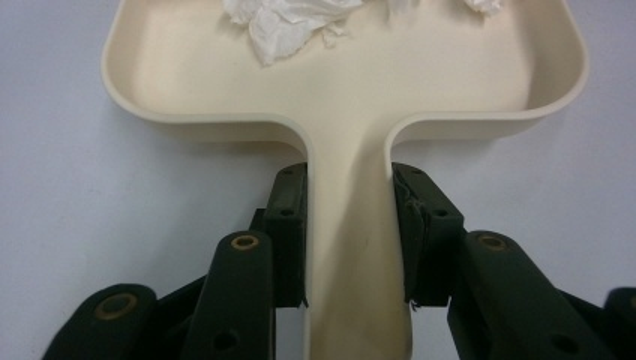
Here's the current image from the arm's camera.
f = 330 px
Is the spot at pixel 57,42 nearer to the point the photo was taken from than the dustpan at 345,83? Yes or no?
No.
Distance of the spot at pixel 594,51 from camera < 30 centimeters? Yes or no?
Yes.
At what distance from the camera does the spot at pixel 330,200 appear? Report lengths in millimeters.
The spot at pixel 330,200 sits about 100 millimeters away.
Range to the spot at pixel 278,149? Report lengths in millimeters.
It's 135 millimeters away.
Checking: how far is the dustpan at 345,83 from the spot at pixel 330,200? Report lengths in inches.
About 1.8 inches apart.
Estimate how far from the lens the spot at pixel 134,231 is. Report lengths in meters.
0.135 meters from the camera.
